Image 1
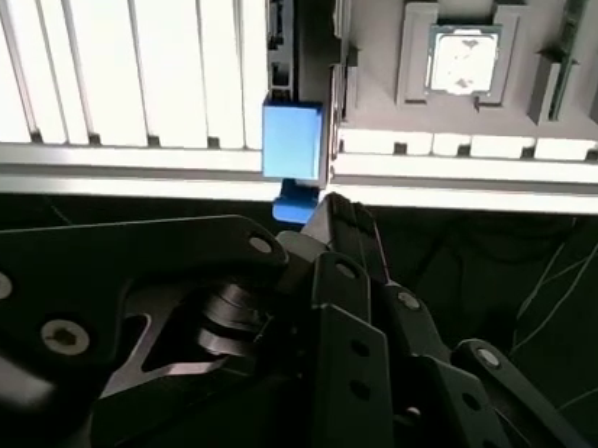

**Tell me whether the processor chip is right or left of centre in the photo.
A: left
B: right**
B

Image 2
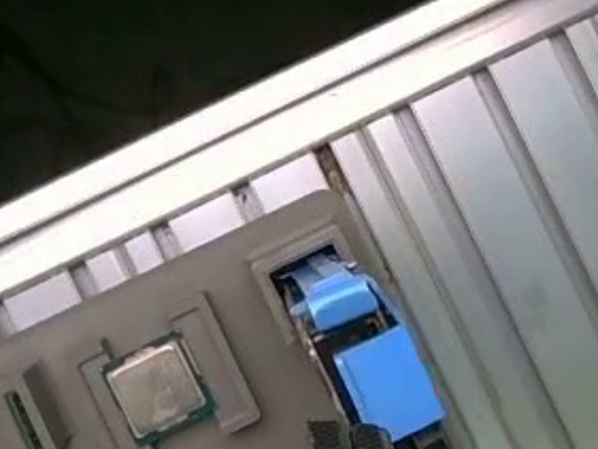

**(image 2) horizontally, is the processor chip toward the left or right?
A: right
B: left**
B

